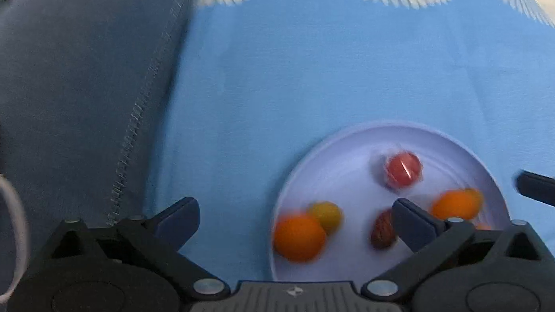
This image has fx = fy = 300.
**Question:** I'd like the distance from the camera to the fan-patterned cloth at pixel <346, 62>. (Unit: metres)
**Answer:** 0.31

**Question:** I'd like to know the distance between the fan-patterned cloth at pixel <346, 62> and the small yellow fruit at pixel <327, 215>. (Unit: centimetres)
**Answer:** 17

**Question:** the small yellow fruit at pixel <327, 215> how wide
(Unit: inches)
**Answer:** 1

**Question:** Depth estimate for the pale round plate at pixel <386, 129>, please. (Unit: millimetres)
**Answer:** 240

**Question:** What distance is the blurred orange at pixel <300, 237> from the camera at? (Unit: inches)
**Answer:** 7

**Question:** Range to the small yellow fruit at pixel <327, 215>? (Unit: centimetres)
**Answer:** 21

